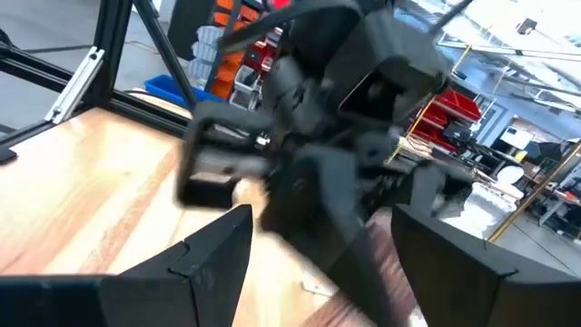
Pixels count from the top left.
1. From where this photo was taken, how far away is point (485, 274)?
0.061 meters
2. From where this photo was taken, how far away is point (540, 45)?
4.270 meters
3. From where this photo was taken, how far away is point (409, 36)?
0.154 meters
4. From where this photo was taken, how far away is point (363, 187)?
0.175 meters
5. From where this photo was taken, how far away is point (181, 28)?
3.257 meters
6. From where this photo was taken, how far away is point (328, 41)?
0.189 meters
